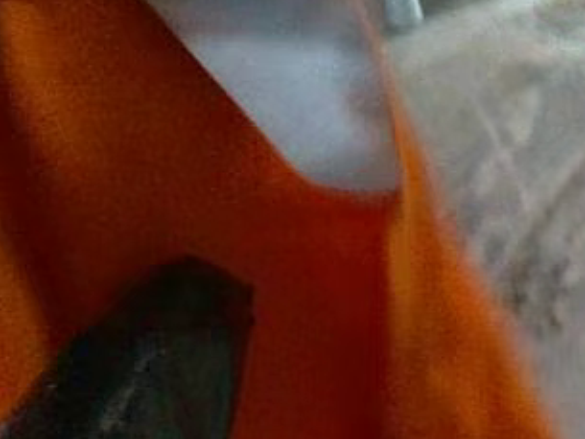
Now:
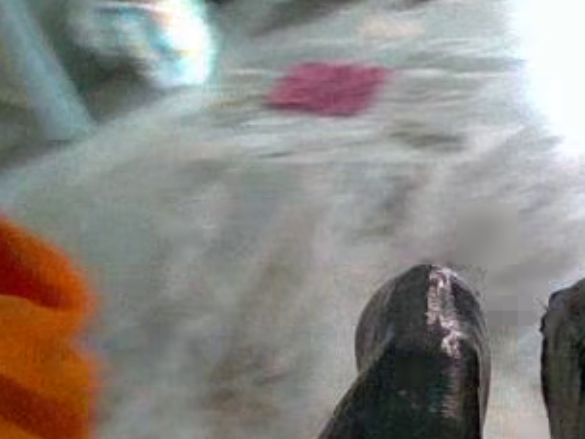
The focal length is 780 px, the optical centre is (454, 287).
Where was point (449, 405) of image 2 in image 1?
on the gripper
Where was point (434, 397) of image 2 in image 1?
on the gripper
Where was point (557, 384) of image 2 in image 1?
on the gripper
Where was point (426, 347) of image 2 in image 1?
on the gripper
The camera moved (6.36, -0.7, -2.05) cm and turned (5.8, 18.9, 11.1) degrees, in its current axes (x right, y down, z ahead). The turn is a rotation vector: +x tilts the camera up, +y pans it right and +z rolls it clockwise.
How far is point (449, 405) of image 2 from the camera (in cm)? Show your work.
In image 1: it moves with the camera, so can't triangulate
Estimated depth ~ 7.1 cm
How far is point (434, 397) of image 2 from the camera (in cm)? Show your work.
In image 1: it moves with the camera, so can't triangulate
Estimated depth ~ 7.0 cm
